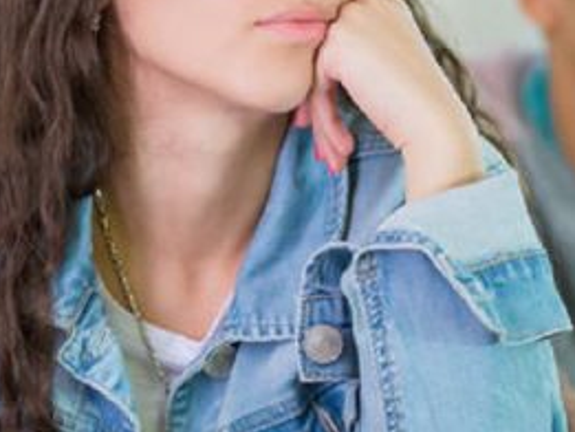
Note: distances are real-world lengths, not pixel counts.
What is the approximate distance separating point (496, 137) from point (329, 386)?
1.02 ft

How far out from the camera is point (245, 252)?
1.73m

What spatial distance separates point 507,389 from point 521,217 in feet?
0.40

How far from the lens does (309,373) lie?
164 cm

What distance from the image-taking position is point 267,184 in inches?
69.4

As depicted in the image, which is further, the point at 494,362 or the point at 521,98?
the point at 521,98

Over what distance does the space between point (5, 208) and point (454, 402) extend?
0.34 metres

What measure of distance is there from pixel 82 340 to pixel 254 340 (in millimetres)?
128

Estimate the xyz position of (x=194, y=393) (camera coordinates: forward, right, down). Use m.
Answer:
(1.67, -0.07, 0.13)

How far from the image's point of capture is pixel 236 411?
1.65 meters

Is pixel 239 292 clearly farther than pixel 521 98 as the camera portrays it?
No

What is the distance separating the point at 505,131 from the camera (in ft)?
8.64

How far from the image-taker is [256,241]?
170 cm

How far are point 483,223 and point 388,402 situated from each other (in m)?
0.14

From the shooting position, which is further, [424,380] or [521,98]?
[521,98]

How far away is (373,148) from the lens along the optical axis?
5.71ft

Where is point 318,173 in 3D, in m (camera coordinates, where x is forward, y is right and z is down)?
(1.75, 0.02, -0.03)

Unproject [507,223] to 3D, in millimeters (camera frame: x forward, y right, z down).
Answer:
(1592, 152, 5)

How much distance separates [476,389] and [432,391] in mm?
31

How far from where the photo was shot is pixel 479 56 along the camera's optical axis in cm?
301

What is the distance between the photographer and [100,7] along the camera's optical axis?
170 centimetres
